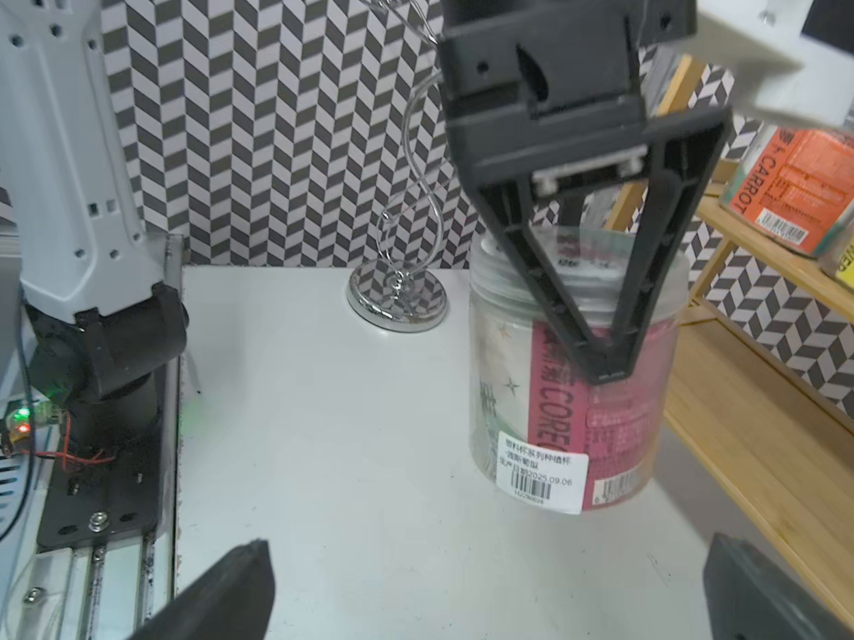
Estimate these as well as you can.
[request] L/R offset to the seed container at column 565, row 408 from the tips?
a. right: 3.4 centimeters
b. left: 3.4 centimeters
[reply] a
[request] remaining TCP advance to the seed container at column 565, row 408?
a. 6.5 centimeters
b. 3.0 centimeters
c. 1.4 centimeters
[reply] a
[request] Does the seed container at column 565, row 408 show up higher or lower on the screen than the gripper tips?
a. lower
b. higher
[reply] b
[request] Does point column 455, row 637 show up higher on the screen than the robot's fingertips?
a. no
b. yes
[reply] a
